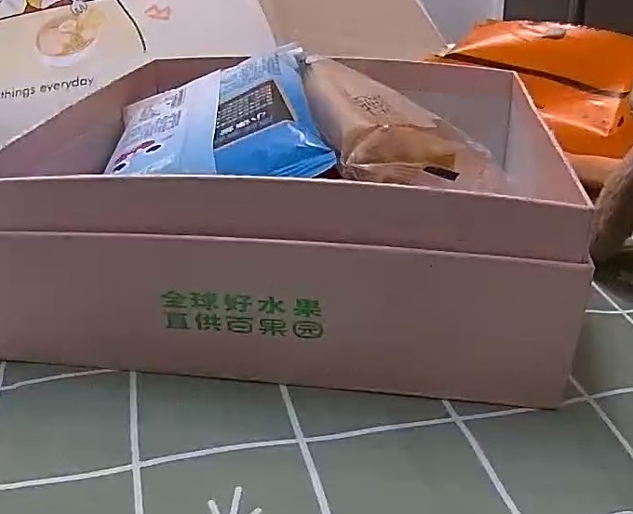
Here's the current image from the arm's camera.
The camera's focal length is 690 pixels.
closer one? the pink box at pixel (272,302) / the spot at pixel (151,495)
spot at pixel (151,495)
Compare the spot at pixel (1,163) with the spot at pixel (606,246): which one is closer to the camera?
spot at pixel (1,163)
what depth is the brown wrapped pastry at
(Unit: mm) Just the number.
211
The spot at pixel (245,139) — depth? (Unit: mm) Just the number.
224
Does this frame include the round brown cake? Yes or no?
No.
